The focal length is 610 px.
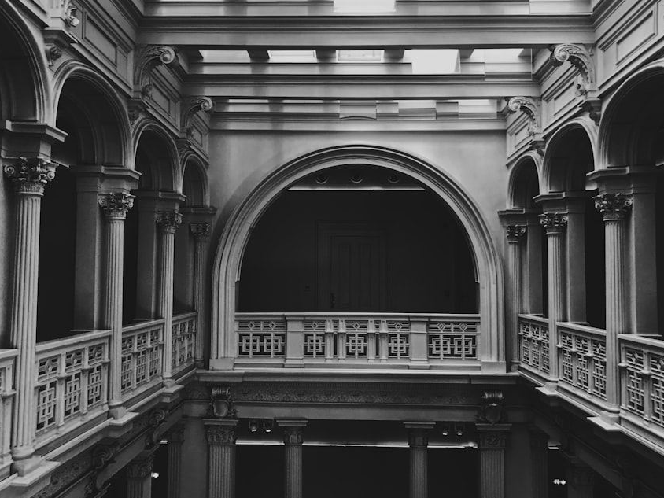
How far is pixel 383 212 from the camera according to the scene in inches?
588

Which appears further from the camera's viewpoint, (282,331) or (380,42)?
(282,331)

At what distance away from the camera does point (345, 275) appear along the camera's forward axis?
583 inches

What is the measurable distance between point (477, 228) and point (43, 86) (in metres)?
7.55

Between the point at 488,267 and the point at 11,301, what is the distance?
7.69 m

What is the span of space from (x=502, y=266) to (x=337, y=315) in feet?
9.78

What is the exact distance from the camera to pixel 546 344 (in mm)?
8951

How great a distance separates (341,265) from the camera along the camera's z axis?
1484 cm

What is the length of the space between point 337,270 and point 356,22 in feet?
27.2

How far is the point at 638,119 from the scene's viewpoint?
660 cm

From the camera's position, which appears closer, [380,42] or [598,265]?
[380,42]

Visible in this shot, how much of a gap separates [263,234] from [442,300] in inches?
183

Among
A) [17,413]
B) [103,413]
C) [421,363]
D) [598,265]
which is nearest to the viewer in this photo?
[17,413]

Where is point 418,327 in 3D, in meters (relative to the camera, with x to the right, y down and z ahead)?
(1.46, 1.32, 10.25)

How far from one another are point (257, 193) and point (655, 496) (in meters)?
7.26

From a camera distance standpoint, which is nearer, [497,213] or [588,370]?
[588,370]

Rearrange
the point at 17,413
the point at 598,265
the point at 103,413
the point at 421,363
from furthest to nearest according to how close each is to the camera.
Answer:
the point at 598,265
the point at 421,363
the point at 103,413
the point at 17,413

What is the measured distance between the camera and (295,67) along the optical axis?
932 cm

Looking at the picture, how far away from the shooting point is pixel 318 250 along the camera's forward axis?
586 inches

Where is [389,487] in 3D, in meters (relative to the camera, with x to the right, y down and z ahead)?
(1.29, 5.40, 13.84)

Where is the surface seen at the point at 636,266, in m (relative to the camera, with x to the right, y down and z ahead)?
(3.30, 0.19, 6.59)

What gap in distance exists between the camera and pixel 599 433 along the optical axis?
21.3ft

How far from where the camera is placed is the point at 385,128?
1055 cm
